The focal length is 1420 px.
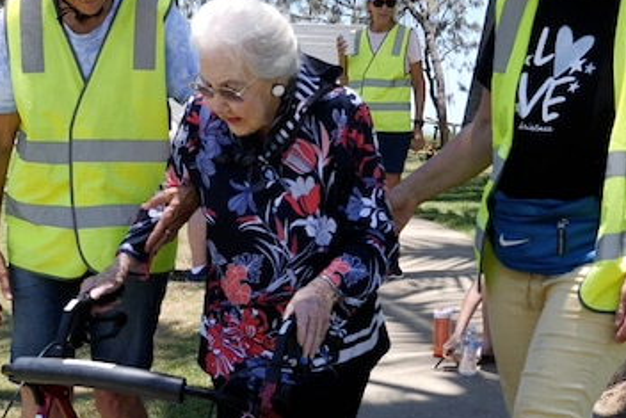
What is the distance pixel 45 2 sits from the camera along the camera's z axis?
160 inches

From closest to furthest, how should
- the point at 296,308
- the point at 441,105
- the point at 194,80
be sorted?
the point at 296,308
the point at 194,80
the point at 441,105

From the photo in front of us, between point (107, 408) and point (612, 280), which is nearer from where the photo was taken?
point (612, 280)

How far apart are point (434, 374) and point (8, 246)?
3.46 meters

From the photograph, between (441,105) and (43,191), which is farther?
(441,105)

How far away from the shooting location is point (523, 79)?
3.55 meters

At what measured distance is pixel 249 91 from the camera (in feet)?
11.0

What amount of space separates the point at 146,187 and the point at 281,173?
70 centimetres

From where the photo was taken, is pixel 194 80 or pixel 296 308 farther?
pixel 194 80

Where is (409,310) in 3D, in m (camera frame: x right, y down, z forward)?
(0.62, 0.65, 9.09)

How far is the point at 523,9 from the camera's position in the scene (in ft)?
11.9

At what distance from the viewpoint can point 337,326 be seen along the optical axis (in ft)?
11.6

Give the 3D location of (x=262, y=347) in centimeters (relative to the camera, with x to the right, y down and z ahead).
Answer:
(-13, 35, 356)

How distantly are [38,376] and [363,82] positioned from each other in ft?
23.0

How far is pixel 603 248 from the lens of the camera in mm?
3351

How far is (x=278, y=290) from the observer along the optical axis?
11.5 ft

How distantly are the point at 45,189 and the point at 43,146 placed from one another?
0.39 ft

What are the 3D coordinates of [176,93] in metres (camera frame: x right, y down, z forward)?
(-0.38, -0.32, 4.06)

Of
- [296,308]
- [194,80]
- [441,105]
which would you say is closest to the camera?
[296,308]

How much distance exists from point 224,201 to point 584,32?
0.97m

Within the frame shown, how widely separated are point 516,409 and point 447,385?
137 inches

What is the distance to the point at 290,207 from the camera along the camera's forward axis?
11.4ft

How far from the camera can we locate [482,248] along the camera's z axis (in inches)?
145
